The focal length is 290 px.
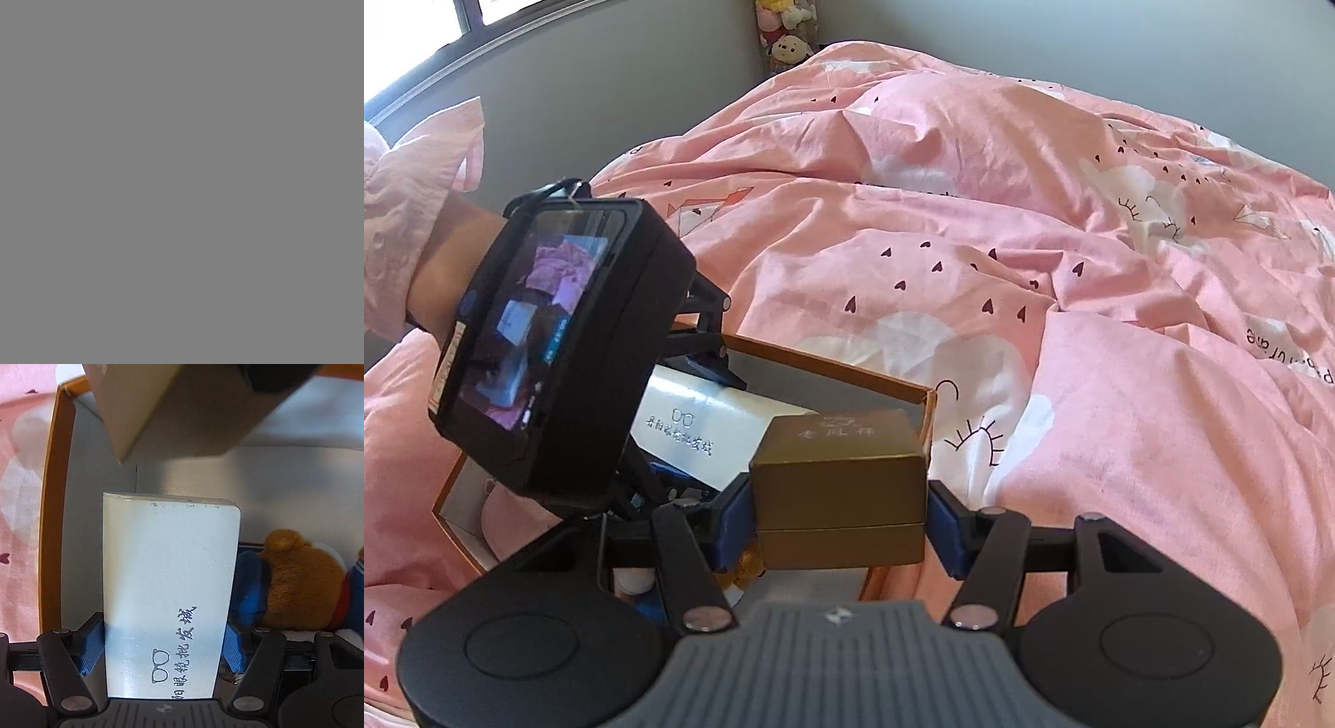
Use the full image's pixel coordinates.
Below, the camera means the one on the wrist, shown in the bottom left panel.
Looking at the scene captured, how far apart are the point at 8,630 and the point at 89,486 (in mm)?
151

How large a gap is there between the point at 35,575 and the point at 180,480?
135 mm

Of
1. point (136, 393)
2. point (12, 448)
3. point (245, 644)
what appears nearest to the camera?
point (136, 393)

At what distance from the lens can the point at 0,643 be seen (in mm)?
81

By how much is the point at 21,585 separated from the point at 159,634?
159 mm

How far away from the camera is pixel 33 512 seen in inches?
8.54

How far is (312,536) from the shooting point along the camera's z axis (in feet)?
0.638

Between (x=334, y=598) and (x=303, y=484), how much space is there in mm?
92

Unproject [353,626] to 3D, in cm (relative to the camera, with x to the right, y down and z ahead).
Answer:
(9.1, 4.1, 13.4)

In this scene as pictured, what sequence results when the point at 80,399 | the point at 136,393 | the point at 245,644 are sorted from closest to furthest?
the point at 136,393 < the point at 245,644 < the point at 80,399

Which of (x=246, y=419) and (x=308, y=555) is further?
(x=308, y=555)

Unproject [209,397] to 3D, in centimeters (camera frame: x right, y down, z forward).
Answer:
(0.6, -2.9, 5.4)

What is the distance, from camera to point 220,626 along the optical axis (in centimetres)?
11.2

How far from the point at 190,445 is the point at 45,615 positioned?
0.103 metres

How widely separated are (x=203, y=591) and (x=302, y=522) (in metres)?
0.122

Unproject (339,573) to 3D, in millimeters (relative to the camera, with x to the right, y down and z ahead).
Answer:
(82, 14, 139)

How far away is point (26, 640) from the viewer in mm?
213

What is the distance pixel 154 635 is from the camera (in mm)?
110

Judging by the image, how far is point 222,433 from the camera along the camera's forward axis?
0.068m

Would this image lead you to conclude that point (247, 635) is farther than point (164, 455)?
Yes

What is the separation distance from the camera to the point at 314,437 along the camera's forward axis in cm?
17.7

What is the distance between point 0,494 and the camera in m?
0.209

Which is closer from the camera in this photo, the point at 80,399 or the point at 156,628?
the point at 156,628
